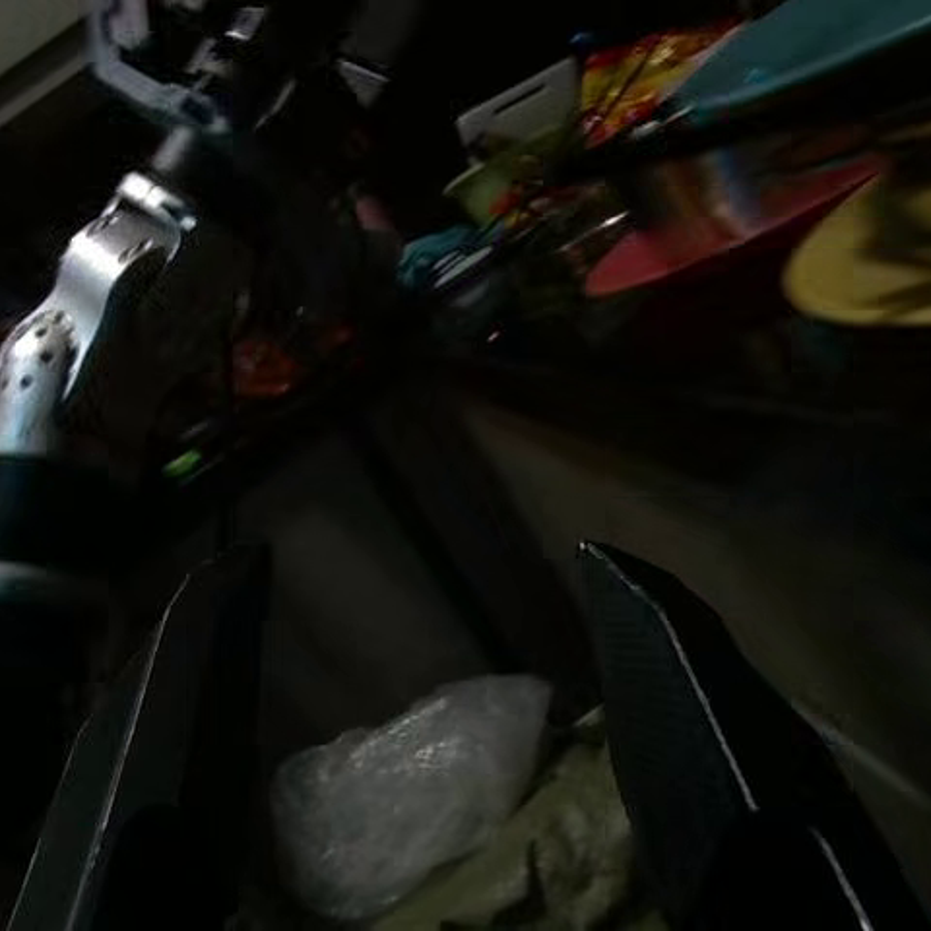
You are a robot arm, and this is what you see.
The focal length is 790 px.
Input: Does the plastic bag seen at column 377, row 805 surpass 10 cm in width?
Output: yes
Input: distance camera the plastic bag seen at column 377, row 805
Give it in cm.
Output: Roughly 85.3 cm.
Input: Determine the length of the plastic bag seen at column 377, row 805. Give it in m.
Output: Best guess, 0.319 m.
